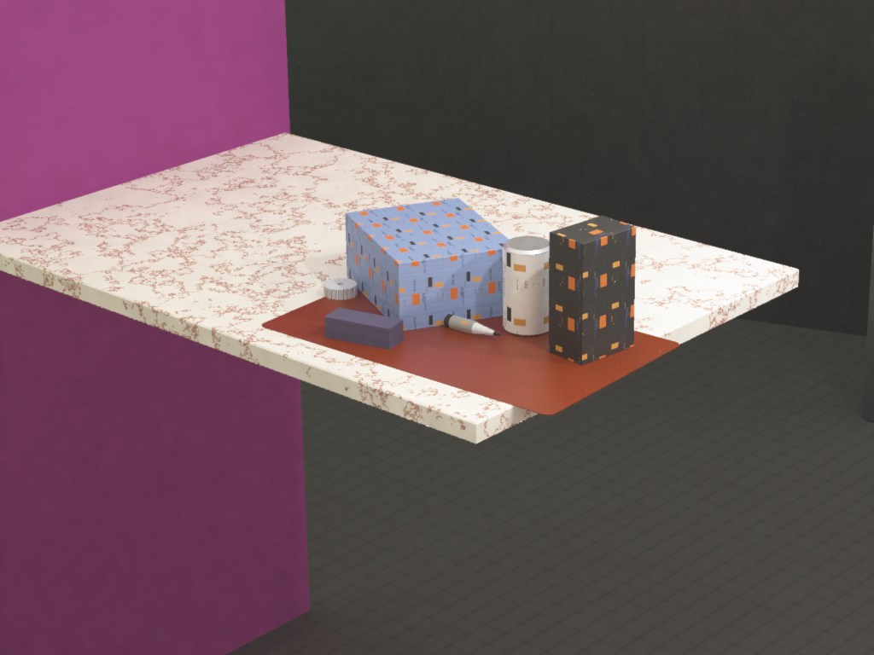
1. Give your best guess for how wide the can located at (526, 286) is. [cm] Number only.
6
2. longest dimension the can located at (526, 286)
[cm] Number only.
13
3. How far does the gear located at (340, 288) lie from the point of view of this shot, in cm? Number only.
305
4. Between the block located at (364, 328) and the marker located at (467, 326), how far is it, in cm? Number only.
14
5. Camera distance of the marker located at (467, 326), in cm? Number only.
292
